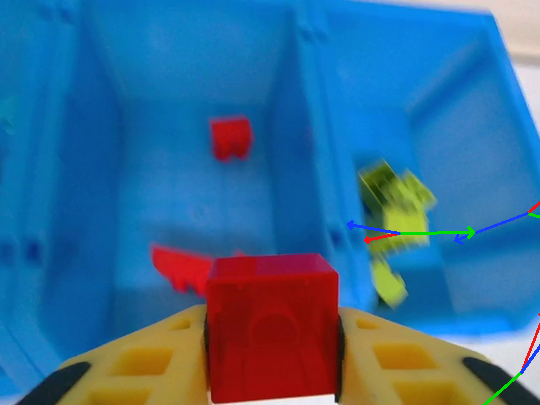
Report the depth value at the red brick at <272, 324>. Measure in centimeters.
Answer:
8 cm
